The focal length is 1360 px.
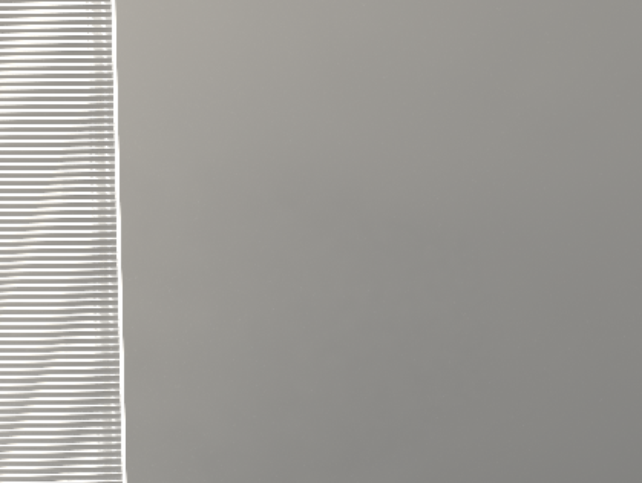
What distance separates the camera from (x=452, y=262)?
3.55 meters

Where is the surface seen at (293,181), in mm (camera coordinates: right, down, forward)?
(-69, -153, 3596)

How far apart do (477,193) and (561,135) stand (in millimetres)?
269

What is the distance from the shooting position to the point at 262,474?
354cm

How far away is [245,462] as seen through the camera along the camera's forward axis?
3.54 m

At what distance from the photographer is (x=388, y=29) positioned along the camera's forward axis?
361cm

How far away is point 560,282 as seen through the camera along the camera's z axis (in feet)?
11.6

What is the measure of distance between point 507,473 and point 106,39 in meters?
1.56

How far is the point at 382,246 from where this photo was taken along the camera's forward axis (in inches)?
140

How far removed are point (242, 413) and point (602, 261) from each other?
1.02m

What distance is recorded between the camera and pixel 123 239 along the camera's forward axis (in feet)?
11.9

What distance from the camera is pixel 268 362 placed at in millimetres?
3561

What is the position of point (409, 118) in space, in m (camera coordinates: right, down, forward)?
(0.23, -0.32, 3.59)

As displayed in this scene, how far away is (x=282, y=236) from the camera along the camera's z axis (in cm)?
359

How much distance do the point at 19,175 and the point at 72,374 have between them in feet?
1.78

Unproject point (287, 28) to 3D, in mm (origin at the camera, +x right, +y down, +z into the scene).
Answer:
(-83, -550, 3630)

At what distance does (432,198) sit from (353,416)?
23.8 inches

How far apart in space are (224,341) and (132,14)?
34.5 inches
